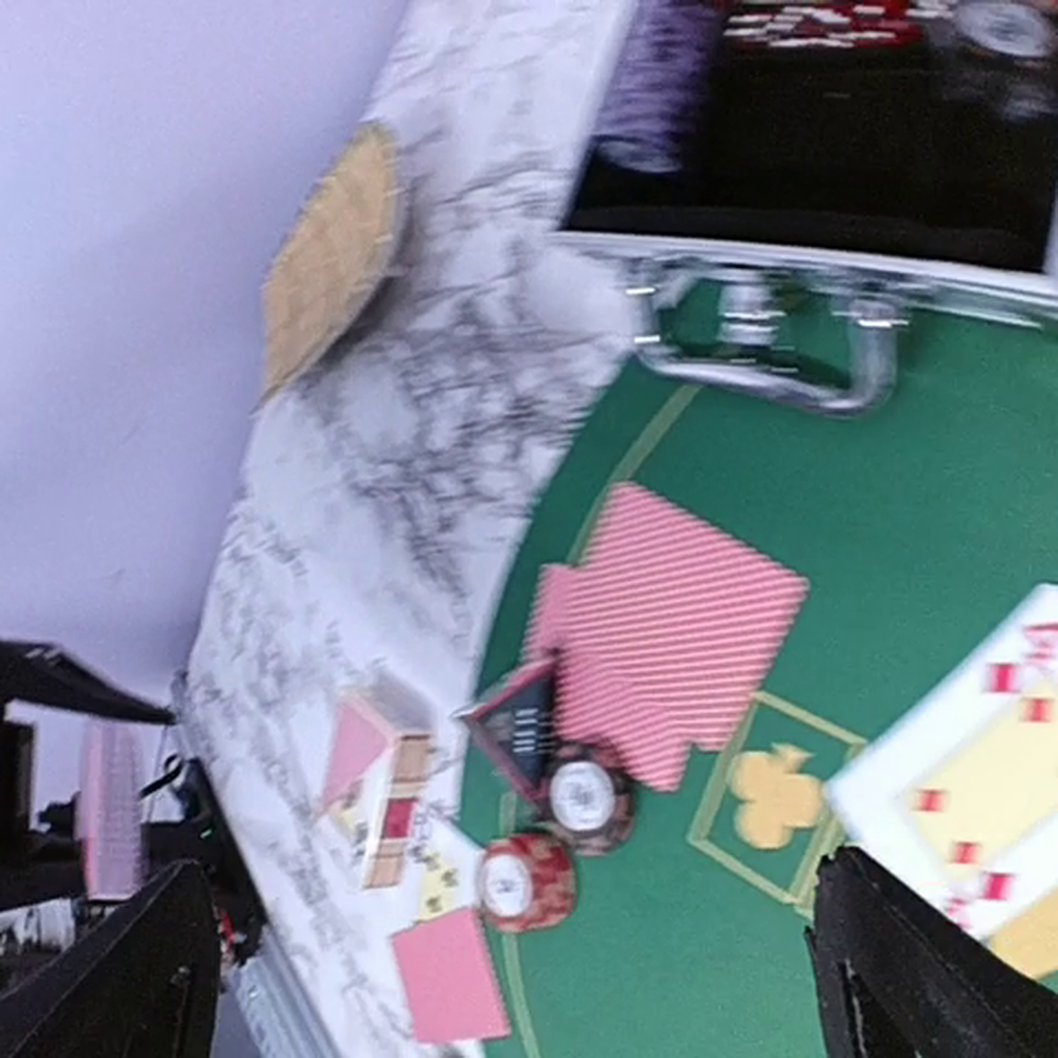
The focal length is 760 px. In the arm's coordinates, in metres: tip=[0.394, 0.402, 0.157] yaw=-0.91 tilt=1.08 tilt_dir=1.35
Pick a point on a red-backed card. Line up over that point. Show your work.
Red-backed card: at (677, 607)
Spot straight below the gripper: (905, 802)
Gap right in the picture ≈ -0.078 m
Gap up in the picture ≈ 0.069 m
Picture right, in the arm's axes = (cos(yaw), sin(yaw)) = (cos(-0.91), sin(-0.91)) = (0.614, -0.790)
Picture up, in the arm's axes = (-sin(yaw), cos(yaw)) = (0.790, 0.614)
Move = gap right * picture right + gap up * picture up = -0.078 * (0.614, -0.790) + 0.069 * (0.790, 0.614) = (0.007, 0.104) m
New position = tip + move = (0.394, 0.402) + (0.007, 0.104) = (0.401, 0.506) m
Distance to move = sqrt(0.007^2 + 0.104^2) = 0.104 m
Already lined up (within 0.02 m)? 0.104 >= 0.02, so no
